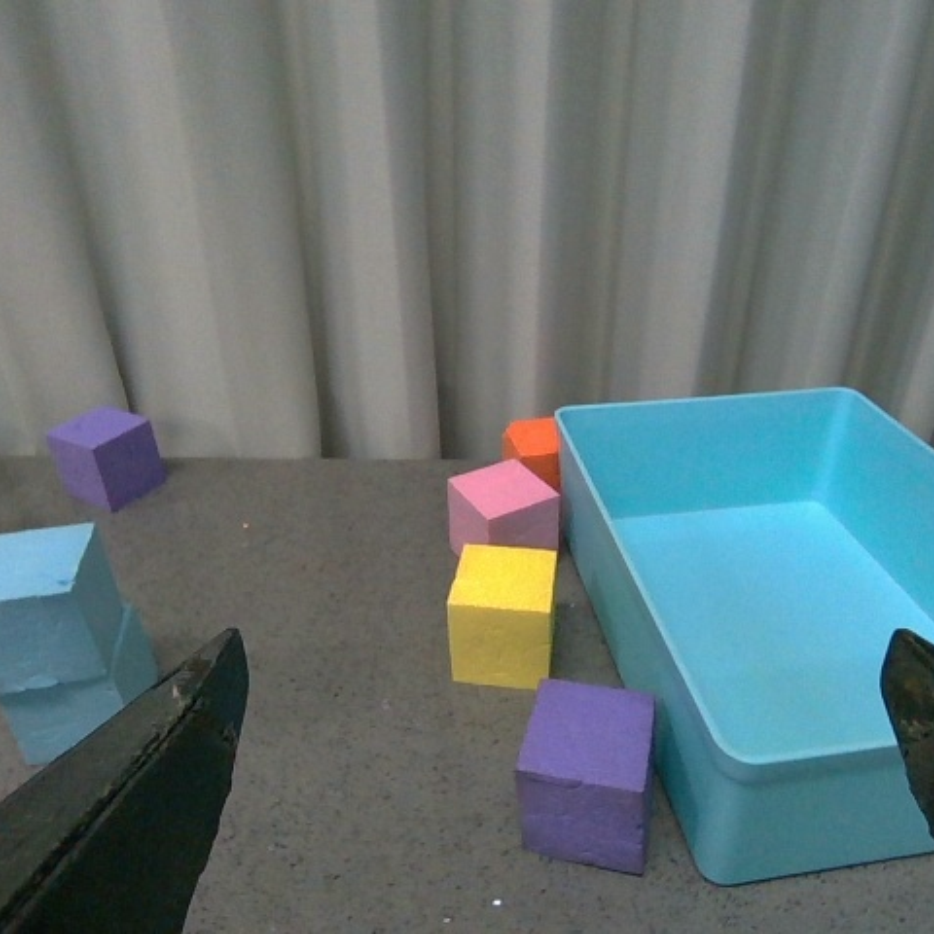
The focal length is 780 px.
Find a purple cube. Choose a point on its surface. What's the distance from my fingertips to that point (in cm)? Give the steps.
Where the fingertips would meet: at (546, 650), depth ≈ 10.0 cm
Purple cube: at (586, 757), depth ≈ 34.9 cm
Ahead = object depth - fingertip depth = 34.9 - 10.0 = 24.9 cm
Right of the fingertips ≈ 3.8 cm
Down from the fingertips ≈ 10.5 cm
Total distance = √(ahead² + right² + down²) = √(24.9² + 3.8² + 10.5²) = 27.3 cm
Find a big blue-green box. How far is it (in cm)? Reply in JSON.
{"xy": [759, 536], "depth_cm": 60.2}
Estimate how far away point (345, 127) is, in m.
0.585
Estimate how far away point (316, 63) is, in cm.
57.7
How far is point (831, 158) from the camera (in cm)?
61.2
